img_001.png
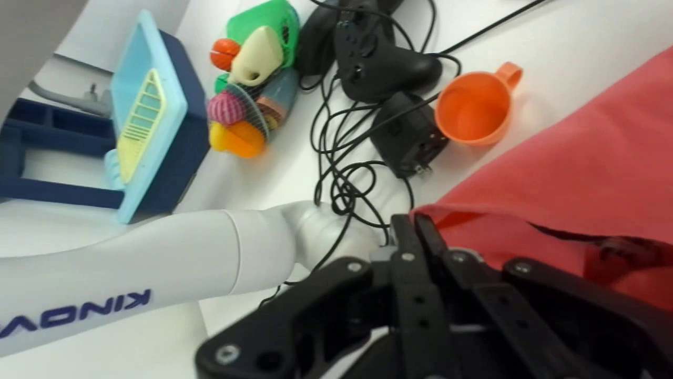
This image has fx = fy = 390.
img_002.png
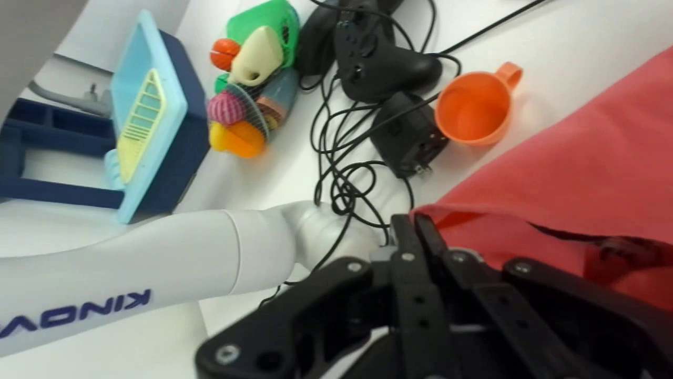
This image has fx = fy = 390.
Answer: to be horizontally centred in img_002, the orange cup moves left.
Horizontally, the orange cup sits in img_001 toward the right.
